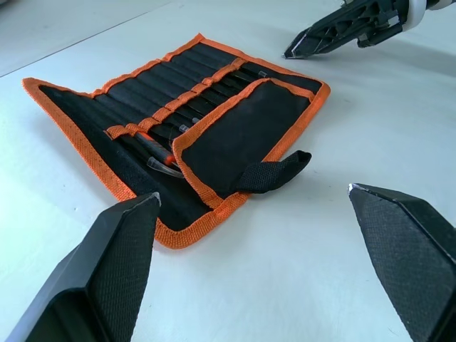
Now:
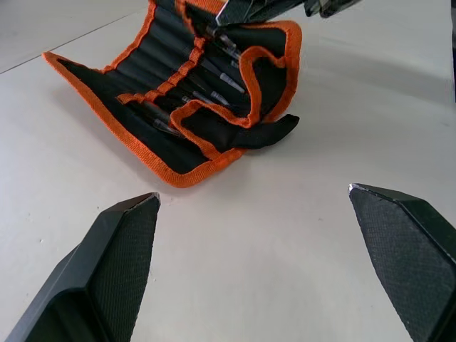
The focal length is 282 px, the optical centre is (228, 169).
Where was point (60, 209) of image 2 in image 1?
[77, 181]
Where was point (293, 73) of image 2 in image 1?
moved
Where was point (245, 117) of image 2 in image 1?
moved
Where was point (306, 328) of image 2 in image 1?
[296, 302]
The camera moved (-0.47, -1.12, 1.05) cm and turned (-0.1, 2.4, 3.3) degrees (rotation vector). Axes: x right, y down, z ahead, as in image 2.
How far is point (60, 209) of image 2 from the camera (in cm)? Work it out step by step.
Match in image 1: (77, 181)
Lens distortion: small
With the camera's turn undone = (77, 181) rotated by (0.1, -2.4, -3.3) degrees = (62, 190)
Parallax in y = 190 - 209 = -19 px
Pixels from centre = 190 - 169 = 21 px
Depth = (focal length × move down - pixels from centre × move ahead) / parallax = (282 × (-1.12) - 21 × 1.05) / (-19) = (-315.84 - 22.05) / (-19) = -337.89 / (-19) = 17.8 cm
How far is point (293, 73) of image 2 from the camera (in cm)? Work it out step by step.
Match in image 1: it moved, so can't triangulate
Depth by eye ≈ 20.1 cm
